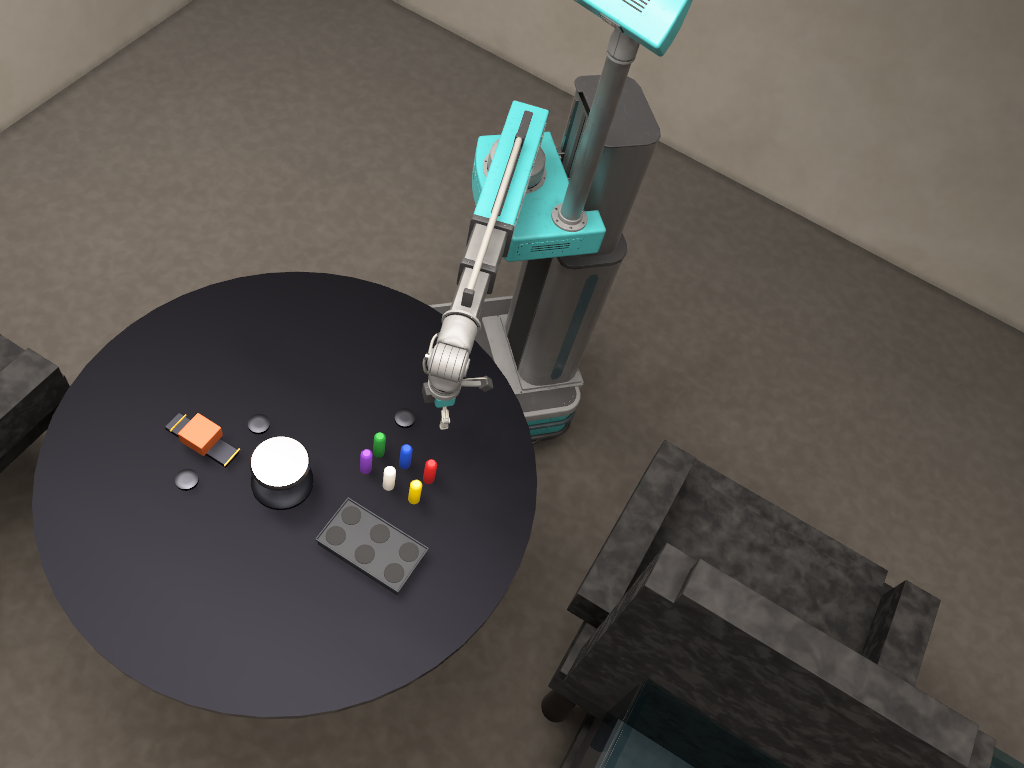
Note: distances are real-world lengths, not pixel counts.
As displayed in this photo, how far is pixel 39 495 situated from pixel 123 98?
227.9 centimetres

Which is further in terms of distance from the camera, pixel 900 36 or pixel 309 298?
pixel 900 36

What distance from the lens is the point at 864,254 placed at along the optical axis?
3.956 m

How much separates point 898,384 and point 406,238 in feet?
6.672

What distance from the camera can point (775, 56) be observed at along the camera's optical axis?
3.550m

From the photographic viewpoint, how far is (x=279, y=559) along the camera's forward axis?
2.056m

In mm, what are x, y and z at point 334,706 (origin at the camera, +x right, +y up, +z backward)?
(-373, -678, -1910)

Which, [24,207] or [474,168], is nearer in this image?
[474,168]

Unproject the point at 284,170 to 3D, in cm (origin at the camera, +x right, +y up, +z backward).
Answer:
(-92.0, 86.4, -367.5)

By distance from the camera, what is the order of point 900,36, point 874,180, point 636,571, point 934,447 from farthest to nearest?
point 874,180, point 934,447, point 900,36, point 636,571

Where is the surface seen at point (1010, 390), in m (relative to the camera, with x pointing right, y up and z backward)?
(2.020, -0.026, -3.681)

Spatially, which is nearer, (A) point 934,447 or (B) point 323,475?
(B) point 323,475

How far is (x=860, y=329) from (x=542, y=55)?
185.0 cm

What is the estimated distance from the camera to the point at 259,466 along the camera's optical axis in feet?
6.715

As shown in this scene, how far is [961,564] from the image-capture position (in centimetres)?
321.8

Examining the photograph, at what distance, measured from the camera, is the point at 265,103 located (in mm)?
3854

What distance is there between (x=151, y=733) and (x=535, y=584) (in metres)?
1.194

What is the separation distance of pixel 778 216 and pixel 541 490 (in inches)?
69.85

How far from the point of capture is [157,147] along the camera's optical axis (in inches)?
142.97

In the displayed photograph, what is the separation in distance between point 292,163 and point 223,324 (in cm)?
154.4

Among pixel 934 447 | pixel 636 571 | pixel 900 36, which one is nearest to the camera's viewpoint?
pixel 636 571

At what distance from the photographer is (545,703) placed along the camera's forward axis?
8.795 feet

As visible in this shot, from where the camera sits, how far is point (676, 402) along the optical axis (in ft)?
11.111
